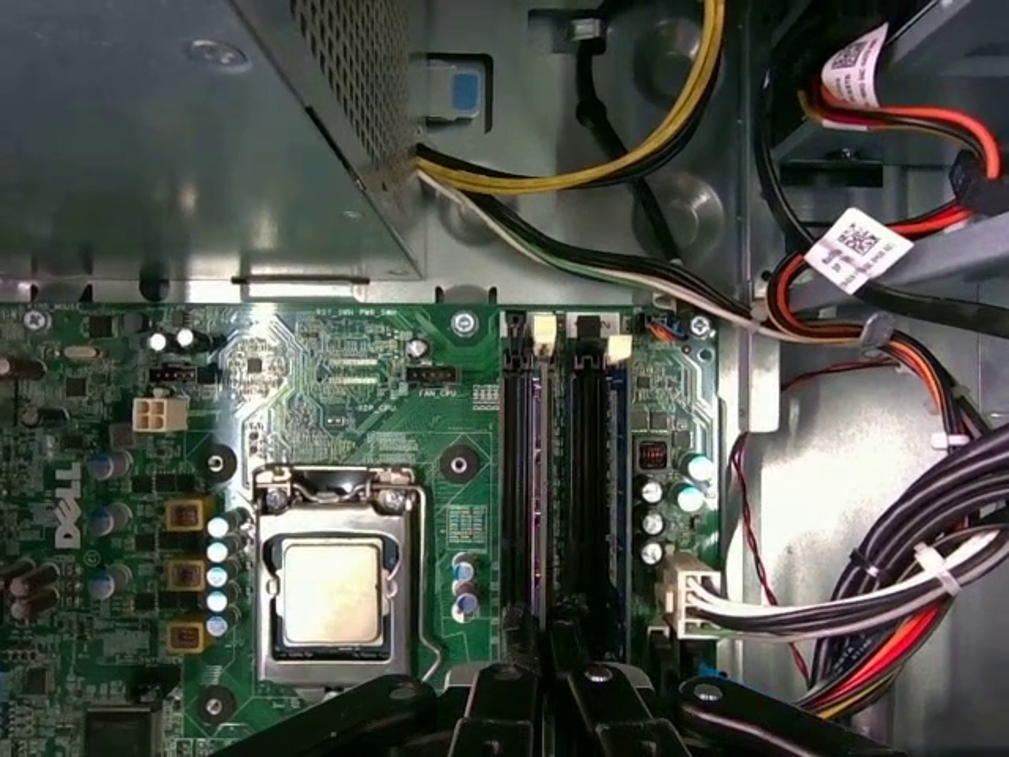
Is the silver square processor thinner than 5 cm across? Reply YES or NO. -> YES
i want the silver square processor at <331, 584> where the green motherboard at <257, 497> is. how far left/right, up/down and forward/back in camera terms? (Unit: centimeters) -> left: 2.3 cm; up: 2.5 cm; forward: 0.3 cm
